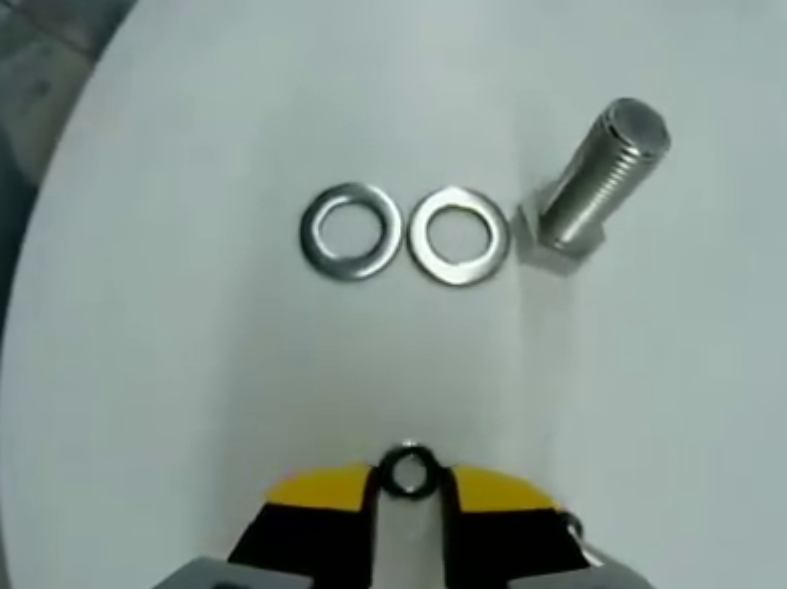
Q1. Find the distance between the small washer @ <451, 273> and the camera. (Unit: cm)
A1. 13.9

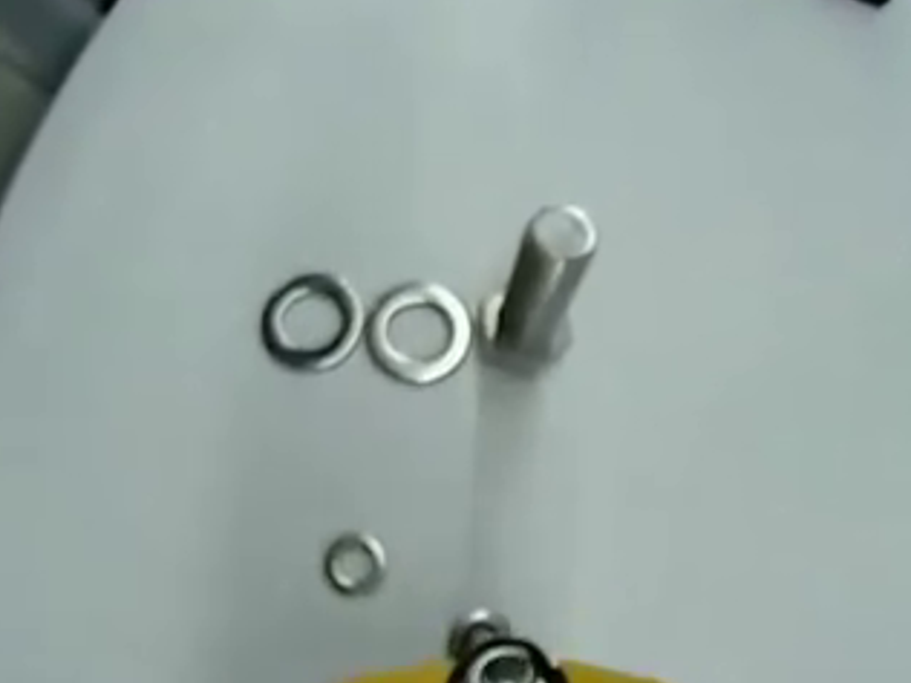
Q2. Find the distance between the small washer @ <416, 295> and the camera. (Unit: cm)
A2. 20.8

